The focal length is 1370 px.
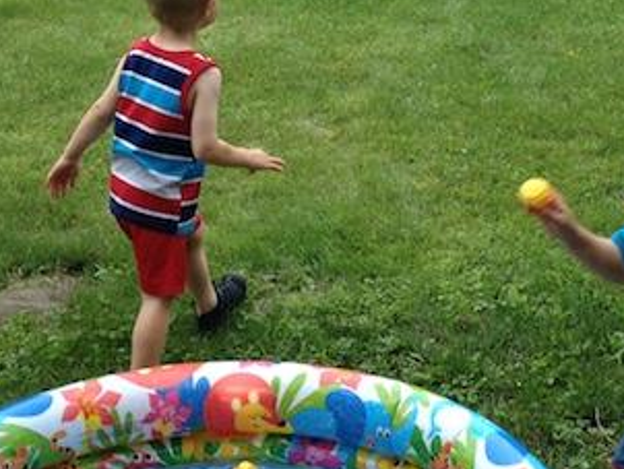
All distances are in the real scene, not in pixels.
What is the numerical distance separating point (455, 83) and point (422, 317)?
87.3 inches

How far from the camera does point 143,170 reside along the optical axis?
377 centimetres

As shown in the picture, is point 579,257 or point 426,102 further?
point 426,102

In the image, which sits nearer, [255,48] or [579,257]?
[579,257]

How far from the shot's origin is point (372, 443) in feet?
11.7

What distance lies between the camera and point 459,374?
3986mm

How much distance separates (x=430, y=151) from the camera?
5517 mm

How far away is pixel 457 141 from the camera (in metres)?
5.61

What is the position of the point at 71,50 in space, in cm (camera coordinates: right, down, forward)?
(-121, -93, 698)

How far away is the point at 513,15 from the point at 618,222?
2.61m

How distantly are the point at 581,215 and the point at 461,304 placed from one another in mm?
819

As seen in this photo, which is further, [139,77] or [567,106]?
[567,106]

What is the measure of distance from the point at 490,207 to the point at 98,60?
2592 millimetres

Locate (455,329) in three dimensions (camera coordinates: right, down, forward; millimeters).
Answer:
(444, 294, 4216)

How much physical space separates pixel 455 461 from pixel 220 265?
1.54 meters

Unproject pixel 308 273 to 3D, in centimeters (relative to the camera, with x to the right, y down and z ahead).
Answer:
(-1, 13, 461)

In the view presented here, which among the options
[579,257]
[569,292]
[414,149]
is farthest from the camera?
[414,149]

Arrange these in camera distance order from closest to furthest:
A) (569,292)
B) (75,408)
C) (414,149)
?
(75,408)
(569,292)
(414,149)

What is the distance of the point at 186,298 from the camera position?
445 cm

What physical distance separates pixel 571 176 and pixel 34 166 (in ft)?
7.05

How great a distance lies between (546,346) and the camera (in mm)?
4075

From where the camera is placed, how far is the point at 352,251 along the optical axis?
4.73 meters

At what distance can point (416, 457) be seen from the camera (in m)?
3.50
